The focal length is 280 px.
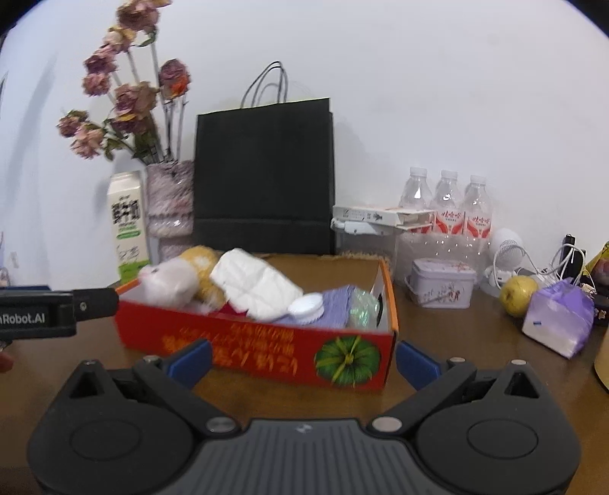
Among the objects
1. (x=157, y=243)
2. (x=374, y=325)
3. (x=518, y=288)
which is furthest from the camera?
(x=157, y=243)

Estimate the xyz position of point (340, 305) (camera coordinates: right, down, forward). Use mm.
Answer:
(39, 34, 313)

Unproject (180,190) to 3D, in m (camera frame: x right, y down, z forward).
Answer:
(-0.235, -0.158, 0.480)

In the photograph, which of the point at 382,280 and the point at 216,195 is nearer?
the point at 382,280

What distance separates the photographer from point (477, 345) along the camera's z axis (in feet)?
1.03

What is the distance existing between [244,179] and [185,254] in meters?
0.19

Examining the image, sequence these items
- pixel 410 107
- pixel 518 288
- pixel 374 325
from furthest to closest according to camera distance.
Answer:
pixel 410 107 → pixel 518 288 → pixel 374 325

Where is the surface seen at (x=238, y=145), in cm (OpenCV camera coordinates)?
(-11.4, -22.0, 43.7)

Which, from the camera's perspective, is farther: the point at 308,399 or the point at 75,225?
the point at 75,225

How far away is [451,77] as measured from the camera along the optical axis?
40.8cm

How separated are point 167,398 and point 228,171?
1.493 feet

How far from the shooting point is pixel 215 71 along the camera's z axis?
1.614ft

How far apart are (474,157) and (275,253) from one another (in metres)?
0.44

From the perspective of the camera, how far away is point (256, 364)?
26.3 centimetres

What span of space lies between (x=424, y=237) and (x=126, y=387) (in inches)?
19.84

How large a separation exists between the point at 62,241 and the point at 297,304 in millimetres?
981

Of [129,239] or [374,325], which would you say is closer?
[374,325]

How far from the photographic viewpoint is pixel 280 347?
0.818 feet

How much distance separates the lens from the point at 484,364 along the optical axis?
10.77 inches

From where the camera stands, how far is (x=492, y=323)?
36.3 cm

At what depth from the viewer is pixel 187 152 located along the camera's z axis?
1.856ft

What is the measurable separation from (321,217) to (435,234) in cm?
21.6

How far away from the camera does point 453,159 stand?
0.47 meters
